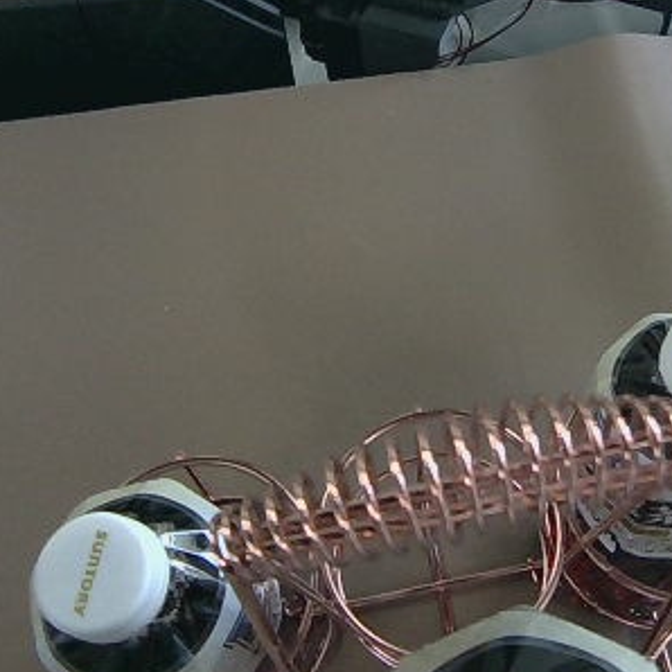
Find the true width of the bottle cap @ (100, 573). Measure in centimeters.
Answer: about 3 cm
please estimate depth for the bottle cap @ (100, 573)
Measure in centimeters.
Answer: about 26 cm
